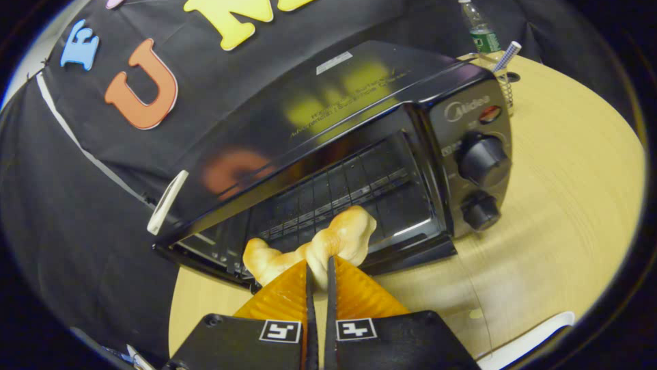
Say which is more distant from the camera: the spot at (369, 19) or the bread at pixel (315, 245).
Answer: the spot at (369, 19)
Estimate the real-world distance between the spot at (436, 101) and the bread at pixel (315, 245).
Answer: 4.7 inches
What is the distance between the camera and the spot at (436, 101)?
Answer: 3.5 inches
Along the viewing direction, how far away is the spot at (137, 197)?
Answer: 24.5 inches
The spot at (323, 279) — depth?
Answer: 4.9 inches
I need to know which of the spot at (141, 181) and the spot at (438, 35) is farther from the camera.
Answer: the spot at (141, 181)
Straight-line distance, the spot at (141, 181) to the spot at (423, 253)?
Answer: 36.8 inches
